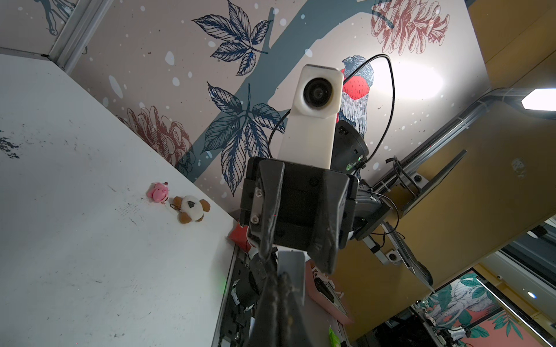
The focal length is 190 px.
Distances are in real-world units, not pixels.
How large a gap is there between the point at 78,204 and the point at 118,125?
0.298 metres

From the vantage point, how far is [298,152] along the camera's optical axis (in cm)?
17.5

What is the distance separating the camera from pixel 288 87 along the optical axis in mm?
607

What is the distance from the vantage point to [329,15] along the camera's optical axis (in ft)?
1.776

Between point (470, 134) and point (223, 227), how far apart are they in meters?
0.907

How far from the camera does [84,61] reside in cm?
60.1

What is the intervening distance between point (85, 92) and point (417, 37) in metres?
0.970

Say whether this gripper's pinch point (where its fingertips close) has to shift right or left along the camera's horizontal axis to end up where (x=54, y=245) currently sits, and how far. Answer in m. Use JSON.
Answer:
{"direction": "left", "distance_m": 0.340}

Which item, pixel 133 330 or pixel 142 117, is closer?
pixel 133 330

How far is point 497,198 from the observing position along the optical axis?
76.4 cm

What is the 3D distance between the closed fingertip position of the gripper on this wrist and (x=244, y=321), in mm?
456

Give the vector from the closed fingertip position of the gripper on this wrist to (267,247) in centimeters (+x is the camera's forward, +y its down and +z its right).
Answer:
(0.1, -1.5, -0.4)

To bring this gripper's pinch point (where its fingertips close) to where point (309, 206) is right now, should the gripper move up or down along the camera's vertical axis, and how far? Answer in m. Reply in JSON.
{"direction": "up", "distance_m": 0.021}

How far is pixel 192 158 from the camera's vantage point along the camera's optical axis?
0.698 metres

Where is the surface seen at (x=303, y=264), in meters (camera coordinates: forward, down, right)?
(0.096, 0.044, 0.013)

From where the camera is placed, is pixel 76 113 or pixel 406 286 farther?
pixel 406 286

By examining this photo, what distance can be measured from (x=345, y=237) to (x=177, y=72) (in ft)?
2.146

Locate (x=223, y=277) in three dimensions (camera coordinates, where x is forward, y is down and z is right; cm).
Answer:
(50.5, 26.1, -13.8)

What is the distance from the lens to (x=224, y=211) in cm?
70.2

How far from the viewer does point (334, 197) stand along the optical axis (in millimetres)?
126

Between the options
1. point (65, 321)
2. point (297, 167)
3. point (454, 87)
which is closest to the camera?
point (297, 167)

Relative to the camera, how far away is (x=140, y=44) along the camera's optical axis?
58.1 cm

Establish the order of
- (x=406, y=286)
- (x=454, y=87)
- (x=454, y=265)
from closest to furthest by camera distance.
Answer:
1. (x=454, y=87)
2. (x=454, y=265)
3. (x=406, y=286)

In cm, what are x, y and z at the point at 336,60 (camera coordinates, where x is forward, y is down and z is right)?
(58.2, -30.4, 17.8)

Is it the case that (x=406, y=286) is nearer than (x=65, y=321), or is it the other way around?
(x=65, y=321)

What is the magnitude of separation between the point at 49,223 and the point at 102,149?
218 millimetres

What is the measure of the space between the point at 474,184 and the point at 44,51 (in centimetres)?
147.9
